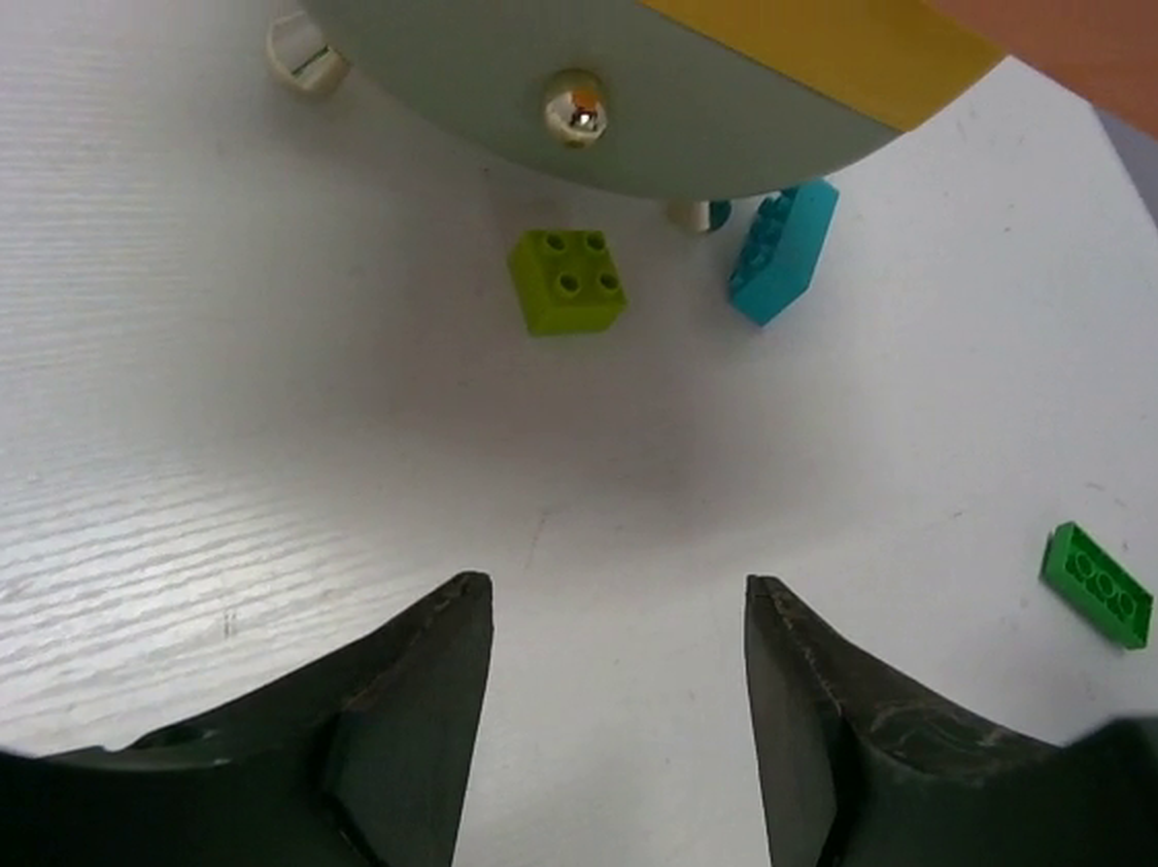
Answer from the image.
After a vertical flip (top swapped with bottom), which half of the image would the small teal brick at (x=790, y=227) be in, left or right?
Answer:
Right
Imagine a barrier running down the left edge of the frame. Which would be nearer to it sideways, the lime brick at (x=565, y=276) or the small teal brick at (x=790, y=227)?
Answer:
The lime brick
